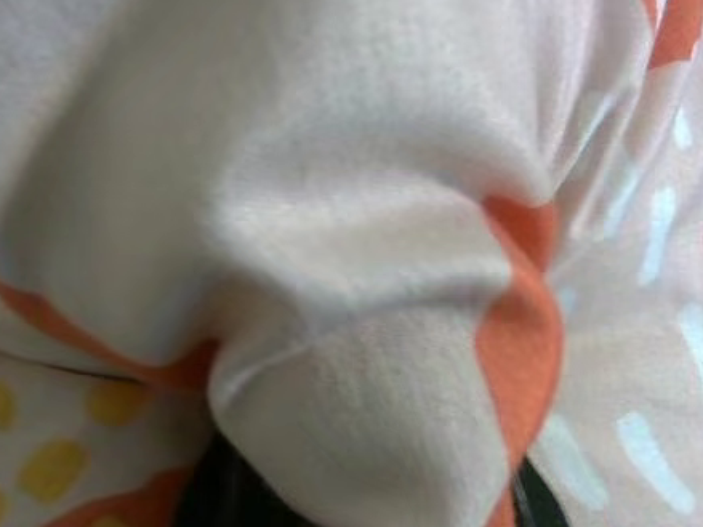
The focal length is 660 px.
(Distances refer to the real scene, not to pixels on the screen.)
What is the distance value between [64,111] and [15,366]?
0.164 ft

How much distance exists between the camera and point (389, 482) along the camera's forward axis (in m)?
0.058

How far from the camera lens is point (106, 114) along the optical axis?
0.060m

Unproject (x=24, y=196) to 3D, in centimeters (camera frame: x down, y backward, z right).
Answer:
(-0.7, -6.4, -3.2)

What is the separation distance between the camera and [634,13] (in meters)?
0.095

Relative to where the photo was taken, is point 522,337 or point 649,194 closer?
point 522,337

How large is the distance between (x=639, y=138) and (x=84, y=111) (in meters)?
0.082

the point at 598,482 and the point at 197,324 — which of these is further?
the point at 598,482

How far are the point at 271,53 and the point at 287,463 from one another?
0.121ft

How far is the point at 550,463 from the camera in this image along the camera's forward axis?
0.095m

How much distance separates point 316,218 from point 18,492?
2.43 inches

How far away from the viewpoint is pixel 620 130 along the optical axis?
10.1 cm

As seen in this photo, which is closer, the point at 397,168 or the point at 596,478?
the point at 397,168

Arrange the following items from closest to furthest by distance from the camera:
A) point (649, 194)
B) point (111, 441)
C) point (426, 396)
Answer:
point (426, 396) < point (111, 441) < point (649, 194)

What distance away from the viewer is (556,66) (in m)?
0.085

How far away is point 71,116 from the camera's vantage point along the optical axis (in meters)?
0.061

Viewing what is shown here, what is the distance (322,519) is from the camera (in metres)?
0.062

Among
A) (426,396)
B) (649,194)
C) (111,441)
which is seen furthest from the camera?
(649,194)

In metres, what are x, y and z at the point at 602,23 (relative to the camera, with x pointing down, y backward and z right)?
(-0.032, -0.094, 0.034)

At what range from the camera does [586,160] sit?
0.332 ft

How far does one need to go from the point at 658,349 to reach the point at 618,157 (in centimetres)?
3.5

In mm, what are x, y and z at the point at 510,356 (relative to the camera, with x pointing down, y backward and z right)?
(9, -62, 15)

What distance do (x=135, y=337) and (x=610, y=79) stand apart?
0.240ft
